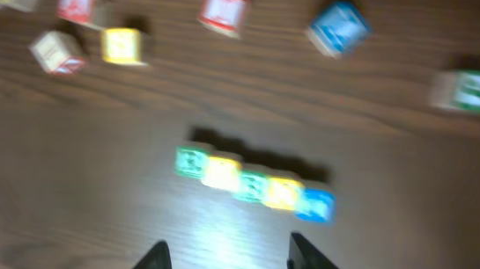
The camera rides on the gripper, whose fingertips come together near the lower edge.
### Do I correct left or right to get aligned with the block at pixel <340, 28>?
Right

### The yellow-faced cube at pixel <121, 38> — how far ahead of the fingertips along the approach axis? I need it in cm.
21.3cm

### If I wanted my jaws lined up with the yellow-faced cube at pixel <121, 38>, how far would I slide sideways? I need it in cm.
Left: 9.4cm

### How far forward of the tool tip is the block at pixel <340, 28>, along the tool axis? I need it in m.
0.183m

